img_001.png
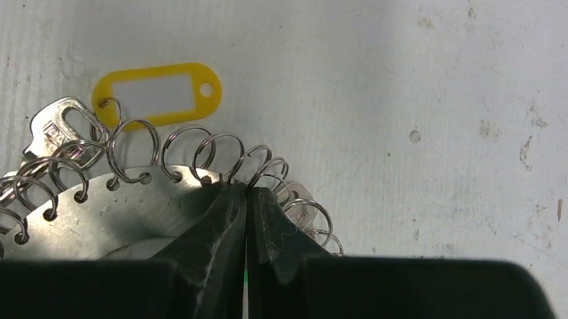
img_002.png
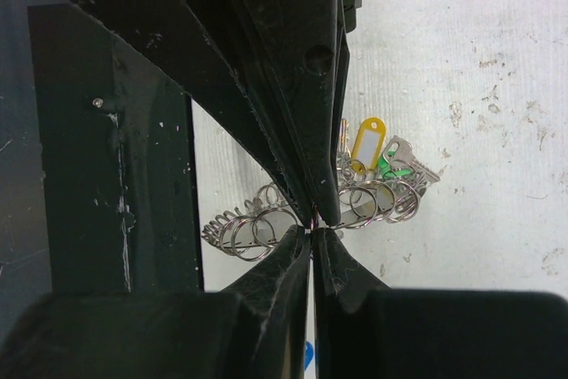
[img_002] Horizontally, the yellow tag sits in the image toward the right.
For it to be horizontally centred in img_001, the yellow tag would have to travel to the right.
